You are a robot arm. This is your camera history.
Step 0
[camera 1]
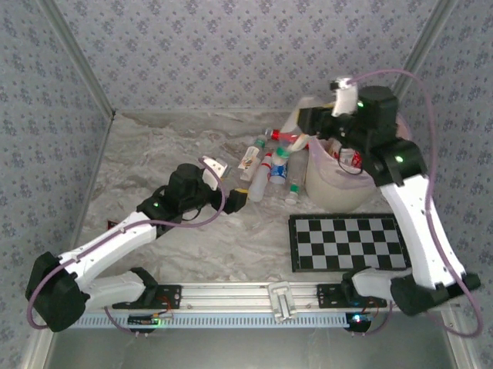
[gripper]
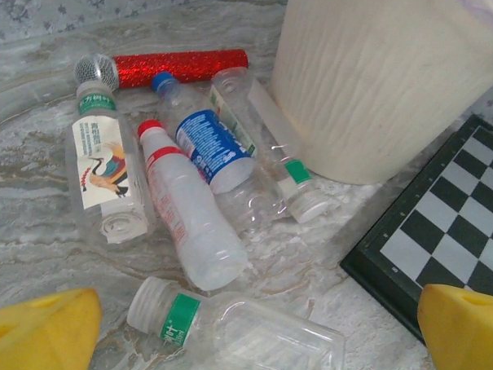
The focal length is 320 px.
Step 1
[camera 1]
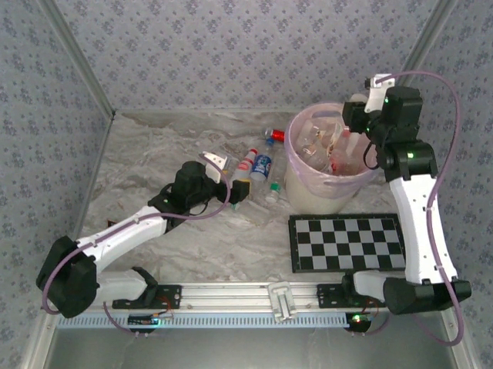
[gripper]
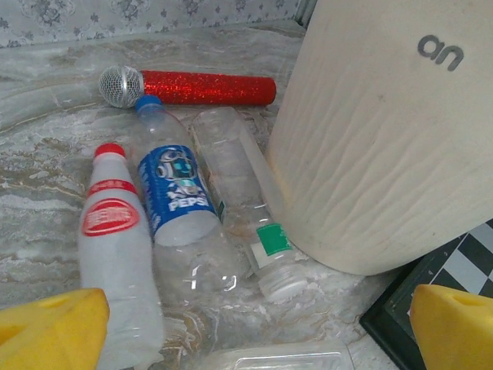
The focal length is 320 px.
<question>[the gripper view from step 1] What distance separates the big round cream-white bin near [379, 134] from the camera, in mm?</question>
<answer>201 millimeters</answer>
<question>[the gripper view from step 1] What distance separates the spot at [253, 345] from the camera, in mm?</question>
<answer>269 millimeters</answer>
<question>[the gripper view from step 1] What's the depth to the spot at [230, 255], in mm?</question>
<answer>316 millimeters</answer>
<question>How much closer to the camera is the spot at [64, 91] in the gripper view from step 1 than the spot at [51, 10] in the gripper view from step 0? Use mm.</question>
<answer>84 millimeters</answer>
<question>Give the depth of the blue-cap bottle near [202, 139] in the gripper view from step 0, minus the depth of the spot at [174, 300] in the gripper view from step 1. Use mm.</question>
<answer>59 millimeters</answer>
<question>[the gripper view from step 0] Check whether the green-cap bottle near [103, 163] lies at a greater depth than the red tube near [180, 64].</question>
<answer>no</answer>
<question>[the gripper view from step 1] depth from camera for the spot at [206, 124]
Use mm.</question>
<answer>379 millimeters</answer>
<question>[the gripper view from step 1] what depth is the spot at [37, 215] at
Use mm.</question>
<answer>290 millimeters</answer>
